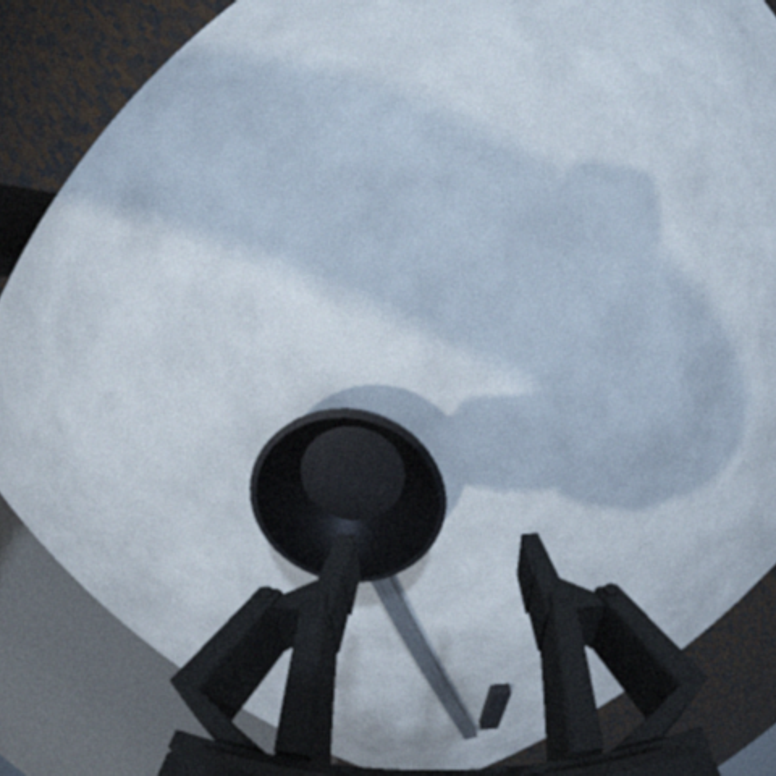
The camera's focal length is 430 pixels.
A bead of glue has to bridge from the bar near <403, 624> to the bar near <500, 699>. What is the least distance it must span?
0.007 m.
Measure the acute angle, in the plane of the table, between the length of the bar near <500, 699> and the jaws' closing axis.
84°.
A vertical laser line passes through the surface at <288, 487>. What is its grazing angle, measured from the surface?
34°.
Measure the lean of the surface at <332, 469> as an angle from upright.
90°.
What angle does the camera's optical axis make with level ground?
76°.
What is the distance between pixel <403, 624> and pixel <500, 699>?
0.147 m.
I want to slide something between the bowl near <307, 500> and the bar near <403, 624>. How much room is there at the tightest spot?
0.026 m.
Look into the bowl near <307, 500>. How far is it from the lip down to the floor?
0.038 m.
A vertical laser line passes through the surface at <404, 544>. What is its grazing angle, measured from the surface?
21°.
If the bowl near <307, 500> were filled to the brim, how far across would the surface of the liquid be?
0.104 m.
